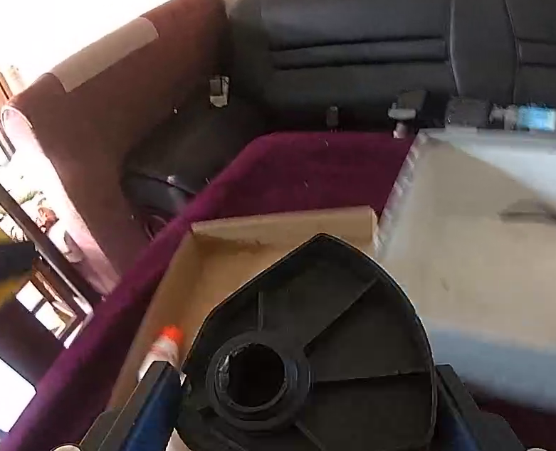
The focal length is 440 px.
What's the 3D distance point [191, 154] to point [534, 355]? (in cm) 123.6 centimeters or so.
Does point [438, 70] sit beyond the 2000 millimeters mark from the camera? no
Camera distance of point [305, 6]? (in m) About 1.337 meters.
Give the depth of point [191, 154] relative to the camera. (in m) Somewhere near 1.332 meters.
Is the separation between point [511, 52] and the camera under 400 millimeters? no
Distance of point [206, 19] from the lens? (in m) Close to 1.579 meters.
